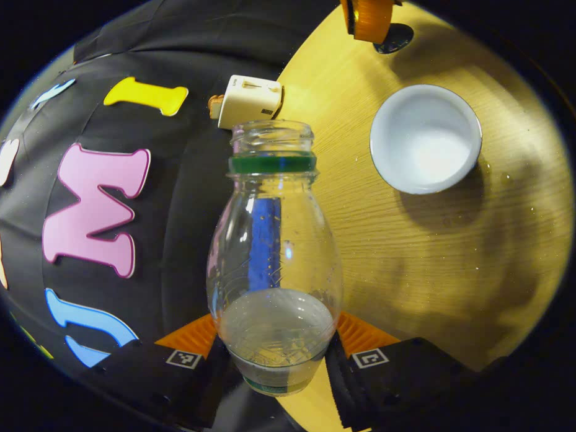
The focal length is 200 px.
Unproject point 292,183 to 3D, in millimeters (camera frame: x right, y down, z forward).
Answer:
(2, -14, 74)

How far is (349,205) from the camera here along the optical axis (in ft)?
0.708

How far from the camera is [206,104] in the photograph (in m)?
0.458

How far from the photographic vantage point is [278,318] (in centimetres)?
7.3

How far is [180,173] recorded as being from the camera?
0.438 metres

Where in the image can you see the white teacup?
[425,139]

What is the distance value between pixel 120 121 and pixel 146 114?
0.086m

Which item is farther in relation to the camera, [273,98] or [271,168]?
[273,98]

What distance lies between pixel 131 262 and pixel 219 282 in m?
0.417

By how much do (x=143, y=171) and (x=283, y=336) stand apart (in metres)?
0.503

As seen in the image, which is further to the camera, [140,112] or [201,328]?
[140,112]

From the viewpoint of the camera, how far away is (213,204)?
0.466 metres

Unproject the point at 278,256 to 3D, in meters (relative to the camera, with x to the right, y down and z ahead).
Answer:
(-0.004, 0.017, 0.072)

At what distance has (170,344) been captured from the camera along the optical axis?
0.067m

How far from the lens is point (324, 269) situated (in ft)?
0.258

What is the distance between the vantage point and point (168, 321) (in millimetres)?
341

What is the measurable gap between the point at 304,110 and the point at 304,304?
14.05 inches
